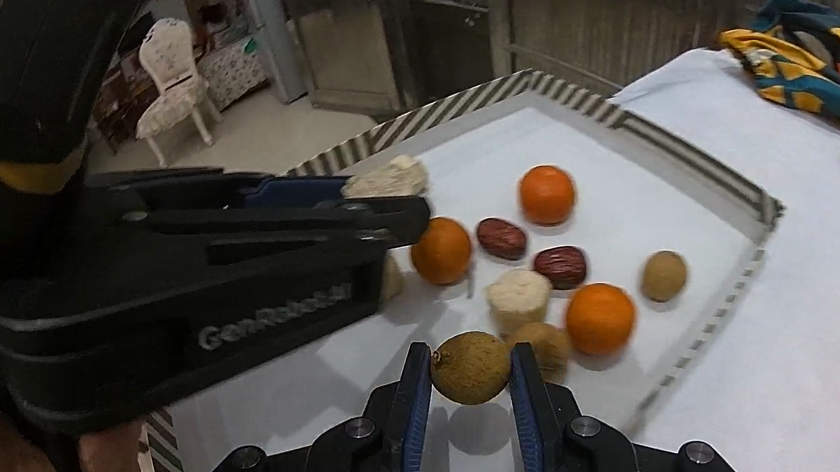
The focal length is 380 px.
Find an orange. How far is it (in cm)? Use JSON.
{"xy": [601, 312], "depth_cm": 14.5}
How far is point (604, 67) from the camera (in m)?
0.787
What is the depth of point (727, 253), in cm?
18.5
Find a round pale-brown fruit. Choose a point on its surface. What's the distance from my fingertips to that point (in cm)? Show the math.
Where the fingertips would meet: pixel (465, 364), depth ≈ 12.9 cm
Round pale-brown fruit: pixel (471, 365), depth ≈ 10.9 cm
Ahead = object depth - fingertip depth = 10.9 - 12.9 = -2.0 cm
Right of the fingertips ≈ 0.2 cm
Down from the fingertips ≈ -0.5 cm
Total distance = √(ahead² + right² + down²) = √((-2.0)² + 0.2² + (-0.5)²) = 2.1 cm
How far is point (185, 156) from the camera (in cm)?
217.0
